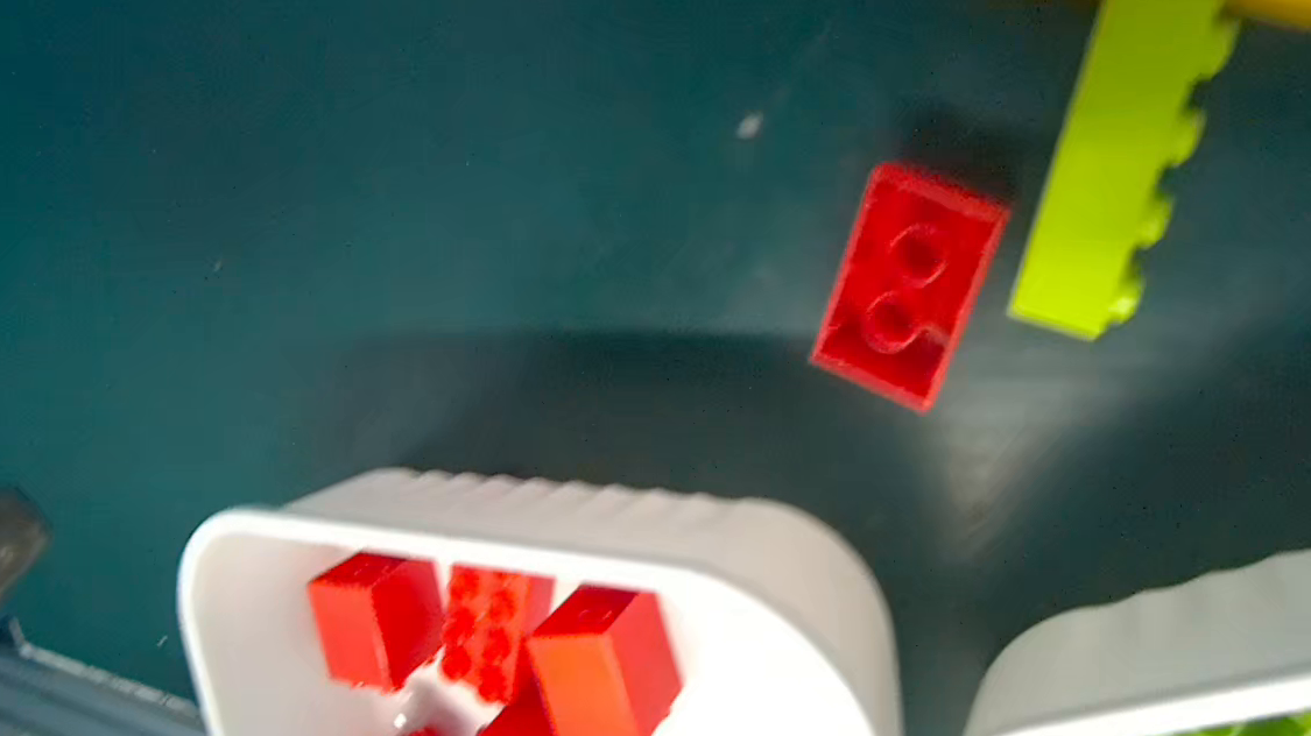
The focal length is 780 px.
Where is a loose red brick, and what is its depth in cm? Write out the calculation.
Position in the image: (908, 287)
Edge pixels: (864, 386), (947, 181)
Span in the image = √((947 − 864)² + (386 − 181)²) = 221 px
Real span ≈ 4.9 cm
Distance = focal length × real span ÷ span in the image = 780 × 4.9 ÷ 221 = 17.3 cm
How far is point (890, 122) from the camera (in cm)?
19.7
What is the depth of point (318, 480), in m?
0.325
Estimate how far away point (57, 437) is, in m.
0.399
